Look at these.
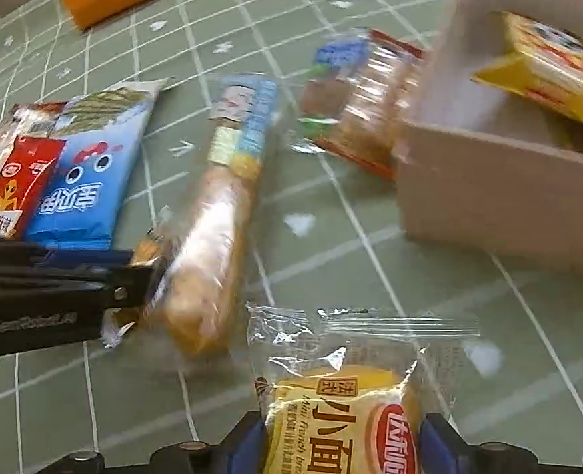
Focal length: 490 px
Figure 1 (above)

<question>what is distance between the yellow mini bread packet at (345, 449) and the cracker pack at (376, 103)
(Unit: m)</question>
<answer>About 0.187 m, straight-line.</answer>
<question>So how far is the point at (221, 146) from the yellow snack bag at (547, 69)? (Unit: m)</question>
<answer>They're about 0.179 m apart.</answer>
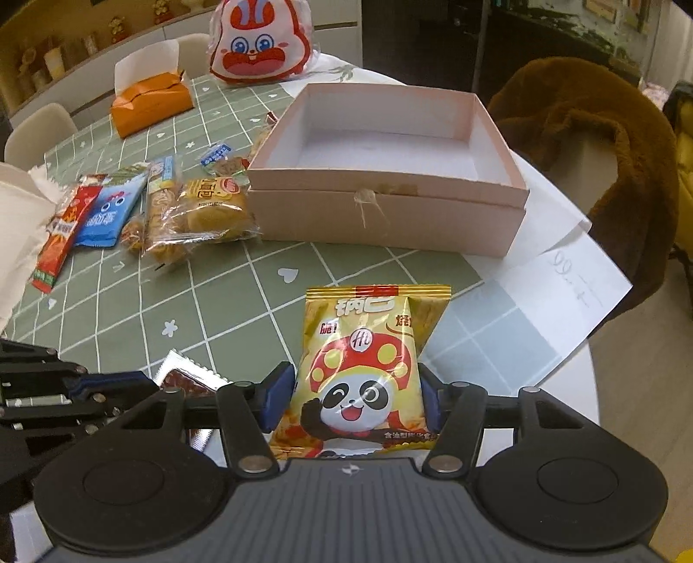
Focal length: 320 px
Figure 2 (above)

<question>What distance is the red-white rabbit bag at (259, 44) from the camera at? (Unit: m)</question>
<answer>Looks like 0.449 m.</answer>
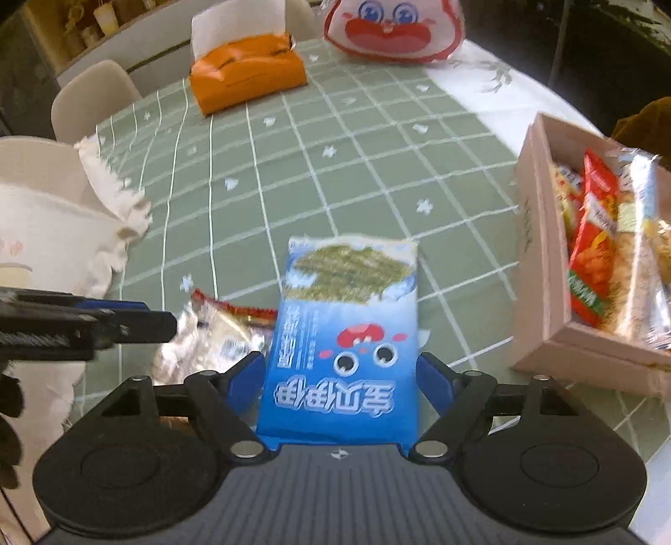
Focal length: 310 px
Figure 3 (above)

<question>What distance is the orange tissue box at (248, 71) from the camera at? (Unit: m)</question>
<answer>I'd estimate 0.332 m.</answer>
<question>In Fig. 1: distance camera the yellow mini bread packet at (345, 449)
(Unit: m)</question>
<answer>The camera is 0.116 m from the yellow mini bread packet at (345, 449).</answer>
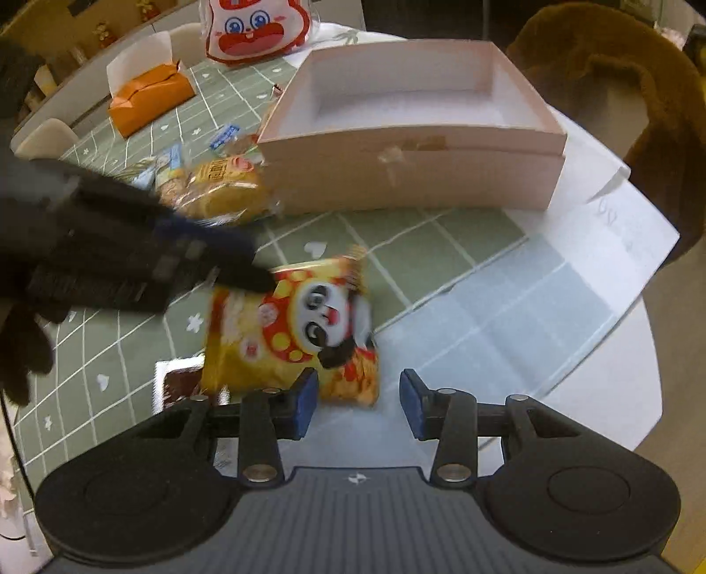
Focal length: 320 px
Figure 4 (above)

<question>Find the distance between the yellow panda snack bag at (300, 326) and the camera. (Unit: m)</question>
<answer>Estimated at 0.165 m.</answer>
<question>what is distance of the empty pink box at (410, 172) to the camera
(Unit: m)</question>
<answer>It's 0.201 m away.</answer>
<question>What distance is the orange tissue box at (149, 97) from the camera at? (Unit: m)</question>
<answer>Depth: 0.404 m.</answer>
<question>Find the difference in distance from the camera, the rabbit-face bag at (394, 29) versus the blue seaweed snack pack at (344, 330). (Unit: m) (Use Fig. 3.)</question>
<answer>0.184 m.</answer>
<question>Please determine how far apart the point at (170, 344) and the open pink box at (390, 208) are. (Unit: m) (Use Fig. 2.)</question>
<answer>roughly 0.186 m</answer>
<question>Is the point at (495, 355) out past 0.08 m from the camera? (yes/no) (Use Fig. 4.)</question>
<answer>Yes</answer>
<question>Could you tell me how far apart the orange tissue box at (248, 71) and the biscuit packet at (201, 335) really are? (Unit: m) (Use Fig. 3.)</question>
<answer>I'd say 0.348 m.</answer>
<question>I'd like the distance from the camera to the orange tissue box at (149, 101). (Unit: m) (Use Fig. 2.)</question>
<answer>Depth: 0.421 m.</answer>
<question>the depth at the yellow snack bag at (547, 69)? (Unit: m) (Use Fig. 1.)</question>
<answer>I'd estimate 0.232 m.</answer>
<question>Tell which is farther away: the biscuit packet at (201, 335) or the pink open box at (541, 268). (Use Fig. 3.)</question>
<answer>I'd go with the biscuit packet.</answer>
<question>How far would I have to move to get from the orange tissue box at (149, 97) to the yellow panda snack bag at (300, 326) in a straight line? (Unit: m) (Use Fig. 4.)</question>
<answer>Roughly 0.544 m in a straight line.</answer>
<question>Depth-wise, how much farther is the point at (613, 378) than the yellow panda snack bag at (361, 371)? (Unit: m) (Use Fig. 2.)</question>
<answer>About 0.546 m further away.</answer>
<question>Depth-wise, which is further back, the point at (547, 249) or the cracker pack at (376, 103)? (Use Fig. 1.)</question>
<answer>The cracker pack at (376, 103) is further.</answer>
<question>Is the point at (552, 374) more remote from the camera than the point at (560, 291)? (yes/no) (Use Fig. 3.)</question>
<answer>Yes</answer>
